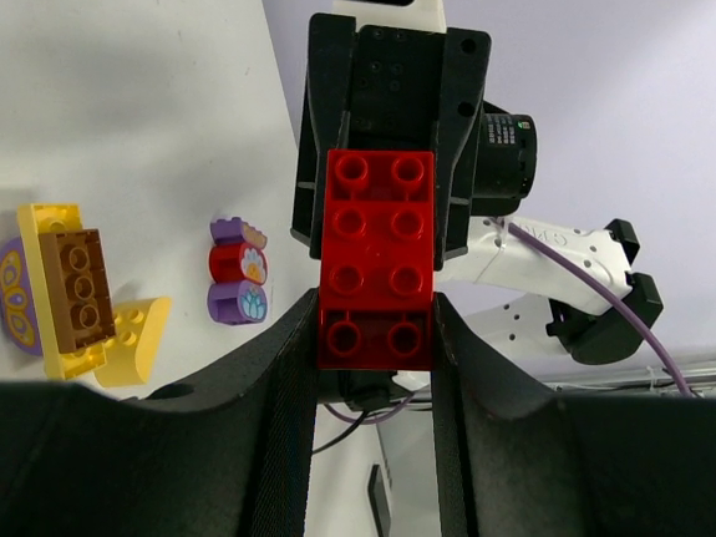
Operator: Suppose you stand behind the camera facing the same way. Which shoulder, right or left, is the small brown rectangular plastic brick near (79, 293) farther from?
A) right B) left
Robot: A
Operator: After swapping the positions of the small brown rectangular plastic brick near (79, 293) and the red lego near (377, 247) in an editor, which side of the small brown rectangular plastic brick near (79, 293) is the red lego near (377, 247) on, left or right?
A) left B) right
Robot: A
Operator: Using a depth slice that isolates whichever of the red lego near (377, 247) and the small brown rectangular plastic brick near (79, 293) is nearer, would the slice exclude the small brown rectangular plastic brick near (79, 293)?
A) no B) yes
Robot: B
